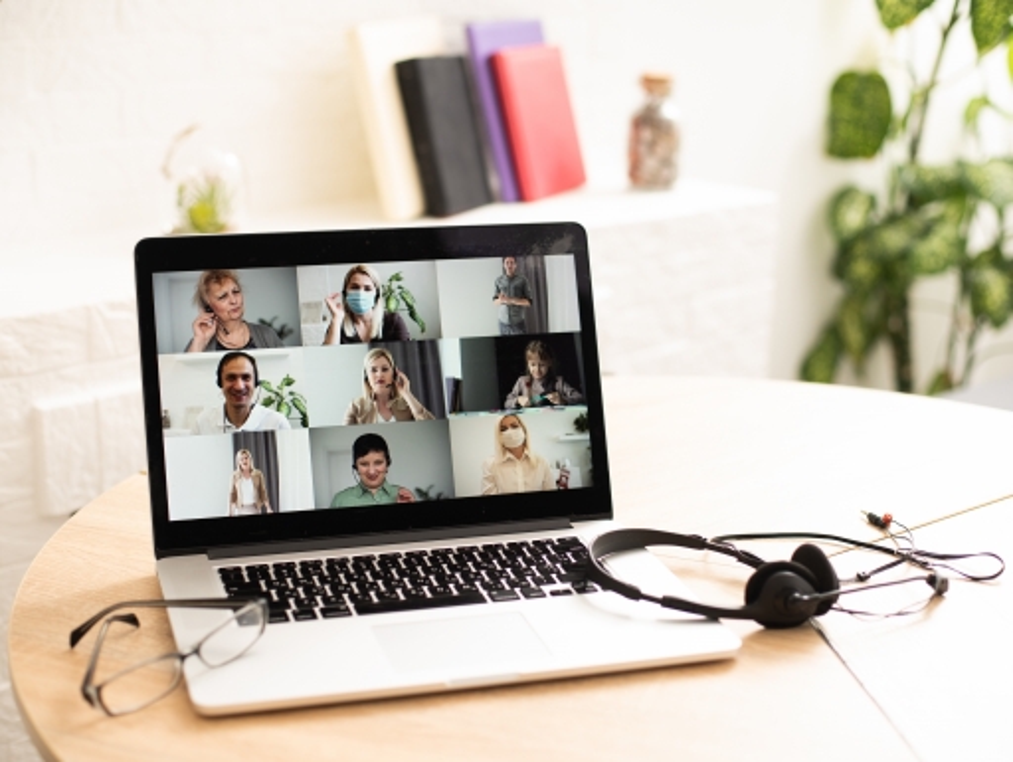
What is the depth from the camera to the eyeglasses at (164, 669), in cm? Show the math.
Edges: (80, 691), (263, 600)
Physical span across the view ~ 13.0 cm
Apparent span = sqrt((263 - 80)**2 + (691 - 600)**2) = 204 px
Focal length ~ 1300 px
Distance from the camera = focal length * physical span / apparent span = 1300 * 13.0 / 204 = 82.8 cm
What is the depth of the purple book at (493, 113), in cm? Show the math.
Edges: (494, 21), (517, 201)
Physical span across the view ~ 31.4 cm
Apparent span = sqrt((517 - 494)**2 + (201 - 21)**2) = 181 px
Distance from the camera = focal length * physical span / apparent span = 1300 * 31.4 / 181 = 225.5 cm
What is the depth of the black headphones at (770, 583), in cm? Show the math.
Edges: (587, 556), (944, 592)
Physical span across the view ~ 24.9 cm
Apparent span = sqrt((944 - 587)**2 + (592 - 556)**2) = 359 px
Distance from the camera = focal length * physical span / apparent span = 1300 * 24.9 / 359 = 90.2 cm
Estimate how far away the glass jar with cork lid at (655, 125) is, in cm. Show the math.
Edges: (654, 73), (654, 189)
Physical span across the view ~ 21.1 cm
Apparent span = 189 - 73 = 116 px
Distance from the camera = focal length * physical span / apparent span = 1300 * 21.1 / 116 = 236.5 cm
